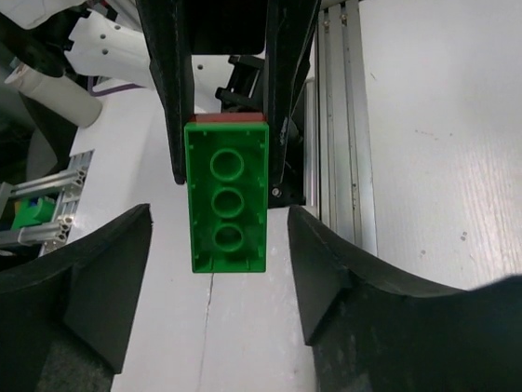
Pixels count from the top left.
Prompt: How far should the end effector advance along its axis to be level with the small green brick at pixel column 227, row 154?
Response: Still 0.5in.

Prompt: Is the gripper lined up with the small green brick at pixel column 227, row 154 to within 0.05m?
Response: Yes

